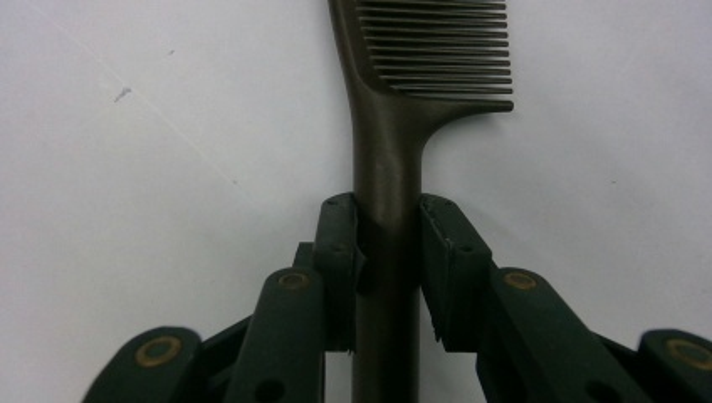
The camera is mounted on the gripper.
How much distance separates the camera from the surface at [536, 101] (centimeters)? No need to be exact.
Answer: 11 cm
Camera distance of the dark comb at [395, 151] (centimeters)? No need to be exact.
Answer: 8 cm
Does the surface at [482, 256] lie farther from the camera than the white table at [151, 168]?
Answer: no
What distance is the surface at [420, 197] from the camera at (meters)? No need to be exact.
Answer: 0.09 m
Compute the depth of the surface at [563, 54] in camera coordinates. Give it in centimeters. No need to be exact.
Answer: 11 cm
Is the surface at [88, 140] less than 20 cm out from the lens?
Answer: yes
